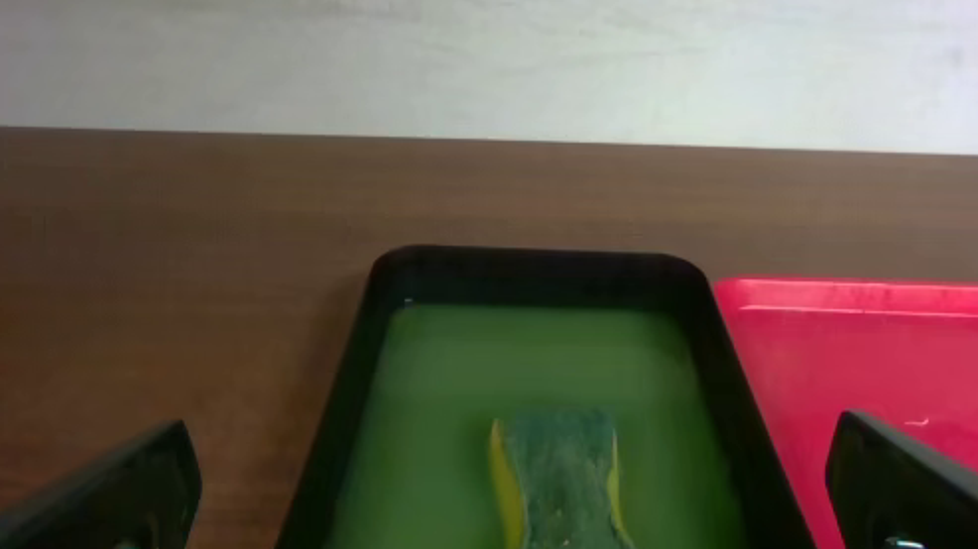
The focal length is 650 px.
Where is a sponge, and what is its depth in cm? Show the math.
Position in the image: (558, 480)
Edge pixels: (499, 504), (617, 490)
Size in pixels = √((617 - 499)² + (504 - 490)²) = 119 px
Physical size ≈ 4.7 cm
Depth = focal length × physical size / size in pixels = 650 × 4.7 / 119 = 25.7 cm
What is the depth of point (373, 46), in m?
0.586
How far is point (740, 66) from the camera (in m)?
0.595
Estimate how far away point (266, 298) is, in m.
0.398
